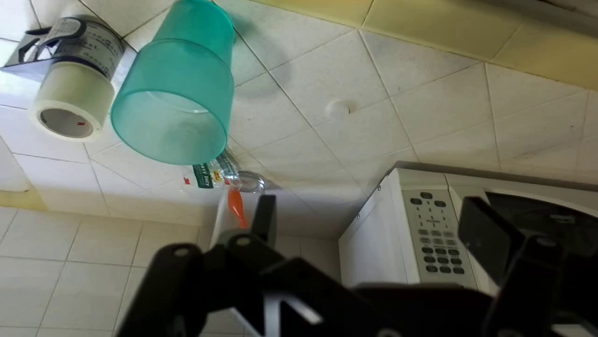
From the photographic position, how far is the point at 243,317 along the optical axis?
112 millimetres

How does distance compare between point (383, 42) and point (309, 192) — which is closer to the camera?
point (383, 42)

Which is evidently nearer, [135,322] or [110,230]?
[135,322]

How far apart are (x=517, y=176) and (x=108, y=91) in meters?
0.60

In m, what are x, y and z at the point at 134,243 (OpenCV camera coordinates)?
(-0.328, 0.144, 0.675)

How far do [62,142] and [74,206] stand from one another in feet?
0.69

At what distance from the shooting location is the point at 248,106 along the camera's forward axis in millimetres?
432

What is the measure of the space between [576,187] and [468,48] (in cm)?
42.0

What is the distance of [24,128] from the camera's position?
1.535 feet

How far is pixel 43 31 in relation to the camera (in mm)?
342

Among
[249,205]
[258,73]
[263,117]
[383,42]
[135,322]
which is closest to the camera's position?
[135,322]

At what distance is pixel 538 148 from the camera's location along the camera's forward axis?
0.51m

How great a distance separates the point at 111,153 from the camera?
0.52 meters

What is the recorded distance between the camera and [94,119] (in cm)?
31.0

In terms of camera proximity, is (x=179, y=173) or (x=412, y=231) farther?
(x=179, y=173)

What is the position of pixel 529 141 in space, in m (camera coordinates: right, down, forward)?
(0.330, -0.042, 0.496)

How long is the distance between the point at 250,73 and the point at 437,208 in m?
0.31

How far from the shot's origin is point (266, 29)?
345mm

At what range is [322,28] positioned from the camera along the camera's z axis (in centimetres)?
34.5

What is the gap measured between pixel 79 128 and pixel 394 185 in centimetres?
40.4

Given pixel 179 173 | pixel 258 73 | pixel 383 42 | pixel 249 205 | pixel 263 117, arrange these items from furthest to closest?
pixel 249 205 > pixel 179 173 > pixel 263 117 > pixel 258 73 > pixel 383 42

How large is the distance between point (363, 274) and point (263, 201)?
47.3 centimetres

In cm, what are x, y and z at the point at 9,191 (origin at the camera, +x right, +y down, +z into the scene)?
(-52.1, 3.7, 61.2)
